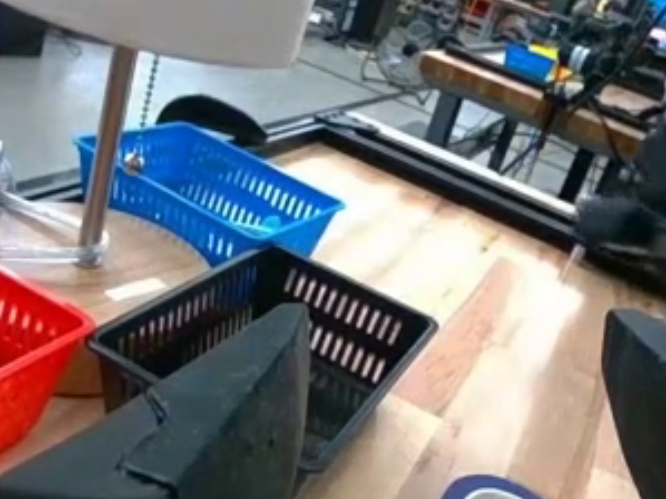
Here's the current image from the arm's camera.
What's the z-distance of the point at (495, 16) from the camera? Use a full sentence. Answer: The point at (495, 16) is at a depth of 4.192 m.
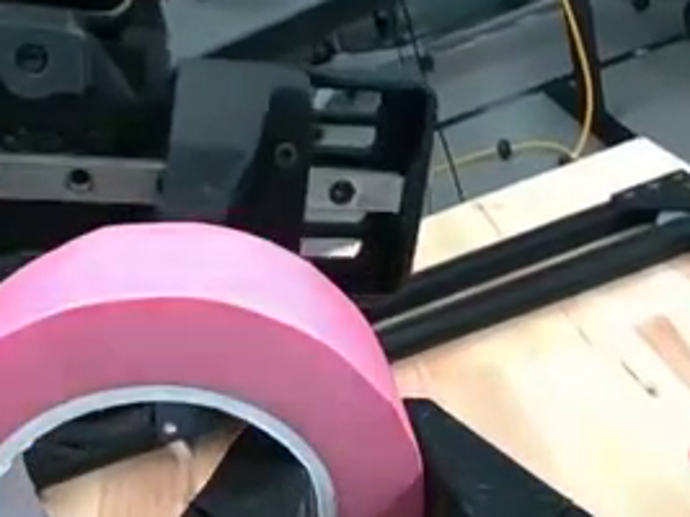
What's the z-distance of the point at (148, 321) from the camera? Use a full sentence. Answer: The point at (148, 321) is at a depth of 0.078 m.
